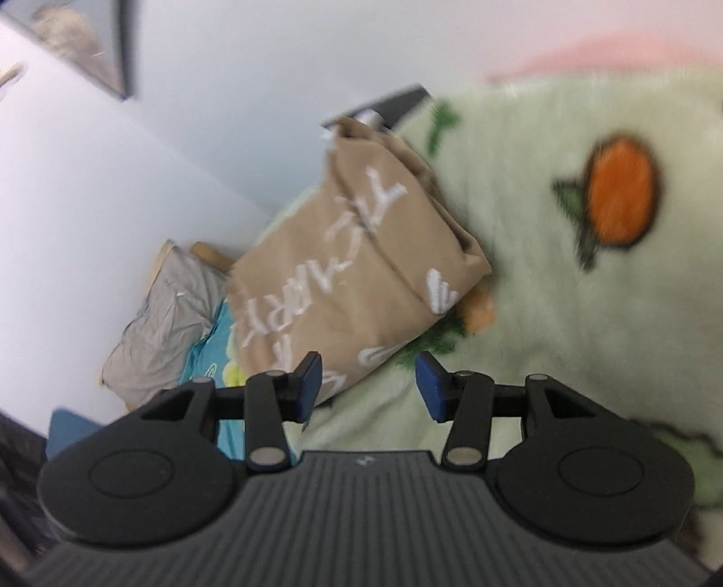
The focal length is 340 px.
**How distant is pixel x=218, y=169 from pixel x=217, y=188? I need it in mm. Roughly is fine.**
167

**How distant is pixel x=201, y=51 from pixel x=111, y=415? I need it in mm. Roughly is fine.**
1544

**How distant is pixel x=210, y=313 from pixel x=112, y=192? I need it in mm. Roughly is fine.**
681

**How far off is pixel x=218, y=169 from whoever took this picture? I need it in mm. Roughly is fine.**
1174

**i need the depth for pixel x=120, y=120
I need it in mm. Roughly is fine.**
1003

